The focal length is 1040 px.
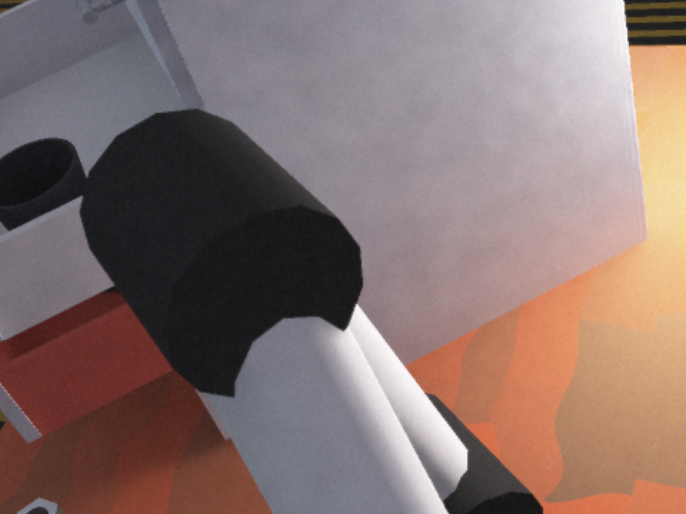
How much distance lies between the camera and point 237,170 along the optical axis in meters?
0.47

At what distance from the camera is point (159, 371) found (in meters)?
0.83

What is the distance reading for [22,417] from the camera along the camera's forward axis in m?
0.80

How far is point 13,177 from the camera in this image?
30.80 inches

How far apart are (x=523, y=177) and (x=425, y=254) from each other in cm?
10.1

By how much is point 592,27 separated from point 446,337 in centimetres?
29.5

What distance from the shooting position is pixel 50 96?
98.9cm

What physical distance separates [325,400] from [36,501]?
0.51 metres

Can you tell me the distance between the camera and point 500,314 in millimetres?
931

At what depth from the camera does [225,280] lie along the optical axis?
44.5cm

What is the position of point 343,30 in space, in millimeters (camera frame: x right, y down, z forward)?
(0, -153, 704)

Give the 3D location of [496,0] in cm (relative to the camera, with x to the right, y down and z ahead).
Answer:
(10.8, -18.1, 73.7)

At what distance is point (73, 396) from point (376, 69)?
1.138ft

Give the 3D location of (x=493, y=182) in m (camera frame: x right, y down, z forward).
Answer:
(0.121, -0.060, 0.836)

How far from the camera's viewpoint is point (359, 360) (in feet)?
1.65

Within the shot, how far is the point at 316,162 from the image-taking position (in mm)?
757
